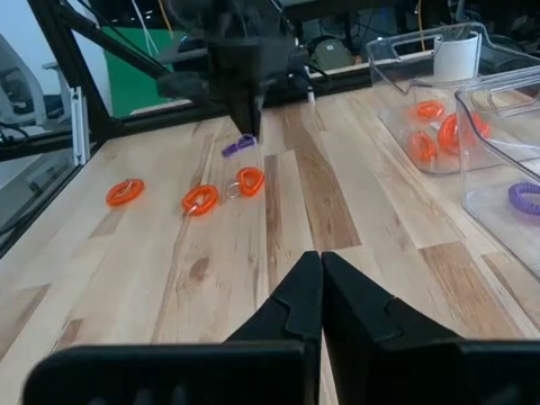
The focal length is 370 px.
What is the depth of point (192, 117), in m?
0.752
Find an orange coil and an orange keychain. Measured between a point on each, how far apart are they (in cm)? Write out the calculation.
Orange coil: at (422, 146), depth: about 44.3 cm
Orange keychain: at (127, 190), depth: about 51.8 cm
Difference in the image plane: about 39.4 cm
Depth difference = 51.8 - 44.3 = 7.5 cm
Straight-line distance = sqrt(difference in the image plane^2 + depth difference^2) = sqrt(39.4^2 + 7.5^2) = 40.1 cm
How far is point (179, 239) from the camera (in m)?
0.402
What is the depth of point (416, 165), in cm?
43.9
